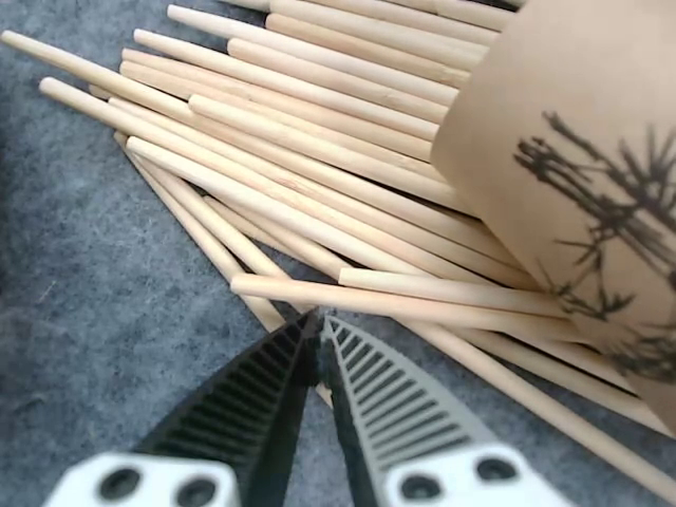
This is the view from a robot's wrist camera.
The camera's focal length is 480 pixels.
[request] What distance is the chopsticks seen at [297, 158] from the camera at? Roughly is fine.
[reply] About 13 centimetres.
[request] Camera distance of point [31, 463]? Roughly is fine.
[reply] About 14 centimetres.
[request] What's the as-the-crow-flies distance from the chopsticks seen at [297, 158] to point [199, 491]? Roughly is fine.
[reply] About 9 centimetres.
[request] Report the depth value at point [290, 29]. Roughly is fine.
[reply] About 14 centimetres.
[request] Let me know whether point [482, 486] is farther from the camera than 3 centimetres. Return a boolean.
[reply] True
